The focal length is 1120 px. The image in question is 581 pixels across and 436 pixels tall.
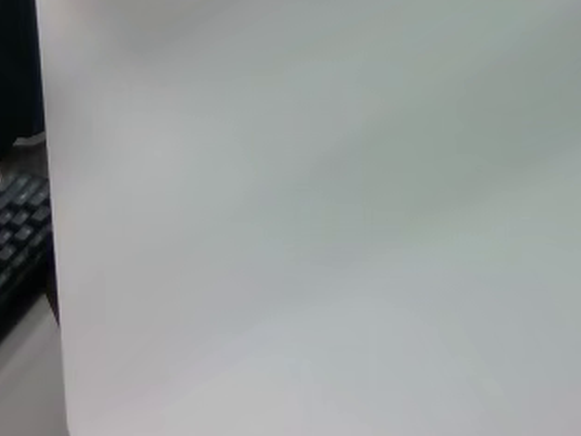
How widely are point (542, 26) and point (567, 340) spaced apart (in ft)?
0.464

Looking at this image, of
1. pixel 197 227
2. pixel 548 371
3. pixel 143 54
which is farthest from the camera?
pixel 143 54

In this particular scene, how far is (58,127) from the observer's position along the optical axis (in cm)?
56.5

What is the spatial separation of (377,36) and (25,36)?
15.72 inches

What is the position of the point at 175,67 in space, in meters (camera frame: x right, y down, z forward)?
(-0.054, -0.072, 0.542)

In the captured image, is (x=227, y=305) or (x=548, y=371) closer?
(x=548, y=371)

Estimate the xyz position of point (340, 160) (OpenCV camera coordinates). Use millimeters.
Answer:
(19, -22, 438)

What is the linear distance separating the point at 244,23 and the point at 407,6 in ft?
0.304

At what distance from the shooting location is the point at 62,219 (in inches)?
20.27

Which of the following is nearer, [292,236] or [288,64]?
[292,236]

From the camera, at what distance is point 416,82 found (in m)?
0.441

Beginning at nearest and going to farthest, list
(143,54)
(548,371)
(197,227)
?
(548,371) → (197,227) → (143,54)

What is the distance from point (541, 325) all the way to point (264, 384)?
10.1 cm

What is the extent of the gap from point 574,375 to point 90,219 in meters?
0.250

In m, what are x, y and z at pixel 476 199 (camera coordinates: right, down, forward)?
(0.064, -0.006, 0.387)

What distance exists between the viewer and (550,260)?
35.4cm

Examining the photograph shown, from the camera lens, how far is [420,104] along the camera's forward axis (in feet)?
1.420

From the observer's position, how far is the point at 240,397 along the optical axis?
39.2 centimetres

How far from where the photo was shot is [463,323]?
35.8 centimetres

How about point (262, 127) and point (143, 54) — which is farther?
point (143, 54)

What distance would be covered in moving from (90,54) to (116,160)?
0.311 feet

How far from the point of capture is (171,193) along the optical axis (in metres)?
0.483

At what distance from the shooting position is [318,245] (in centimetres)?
41.6
